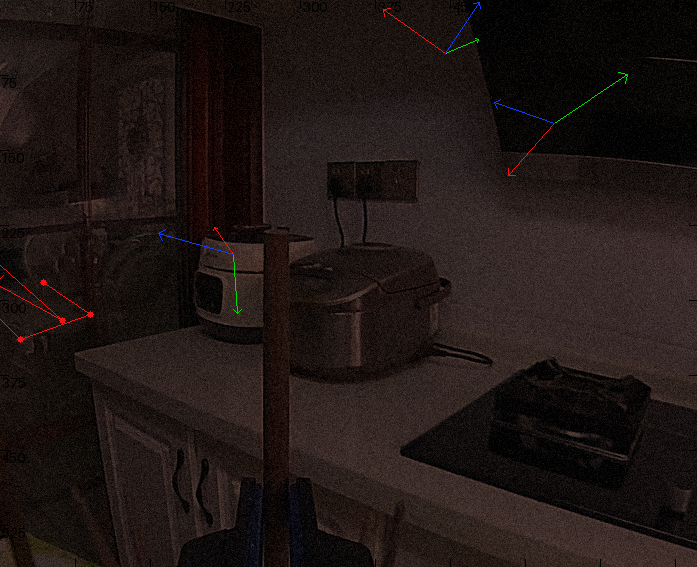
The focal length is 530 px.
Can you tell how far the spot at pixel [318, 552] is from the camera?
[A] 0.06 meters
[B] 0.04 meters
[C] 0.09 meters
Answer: C
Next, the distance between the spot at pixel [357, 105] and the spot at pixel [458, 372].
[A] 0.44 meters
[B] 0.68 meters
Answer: B
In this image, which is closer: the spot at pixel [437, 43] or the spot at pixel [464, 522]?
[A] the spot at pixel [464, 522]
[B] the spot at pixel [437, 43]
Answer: A
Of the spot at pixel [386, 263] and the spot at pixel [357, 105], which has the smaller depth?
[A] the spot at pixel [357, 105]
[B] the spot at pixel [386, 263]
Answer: B
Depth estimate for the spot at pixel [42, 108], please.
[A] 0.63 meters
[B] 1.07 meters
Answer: B
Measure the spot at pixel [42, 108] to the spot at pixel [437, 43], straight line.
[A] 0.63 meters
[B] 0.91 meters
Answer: B
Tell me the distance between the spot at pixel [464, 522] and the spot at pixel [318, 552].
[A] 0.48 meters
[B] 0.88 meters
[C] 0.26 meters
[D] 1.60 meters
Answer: A
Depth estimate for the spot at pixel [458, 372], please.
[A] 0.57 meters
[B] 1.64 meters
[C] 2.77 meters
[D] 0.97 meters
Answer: D
